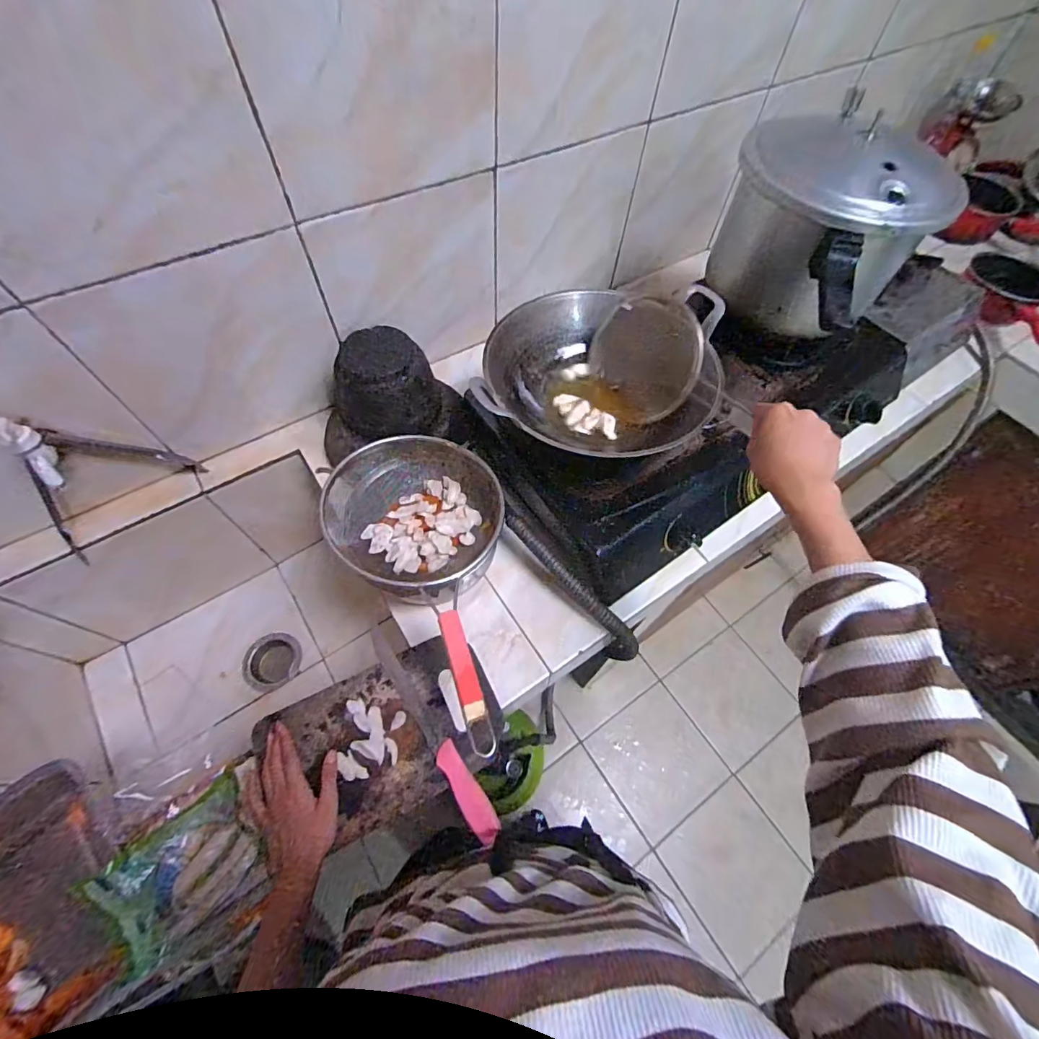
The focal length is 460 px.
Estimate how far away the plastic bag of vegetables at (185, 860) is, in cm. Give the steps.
Opposite edges: (84, 896), (242, 774)
Physical span parallel to the image plane ≈ 20.7 cm
Span in pixels = √((242 - 84)² + (896 - 774)²) = 200 px
Depth = focal length × physical span / span in pixels = 460 × 20.7 / 200 = 47.6 cm
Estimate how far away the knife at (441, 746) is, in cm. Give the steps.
Opposite edges: (377, 627), (493, 842)
Physical span parallel to the image plane ≈ 29.3 cm
Span in pixels = √((493 - 377)² + (842 - 627)²) = 244 px
Depth = focal length × physical span / span in pixels = 460 × 29.3 / 244 = 55.2 cm
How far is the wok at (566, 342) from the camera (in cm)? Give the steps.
Opposite edges: (470, 384), (724, 372)
Physical span parallel to the image plane ≈ 33.9 cm
Span in pixels = √((724 - 470)² + (384 - 372)²) = 254 px
Depth = focal length × physical span / span in pixels = 460 × 33.9 / 254 = 61.4 cm
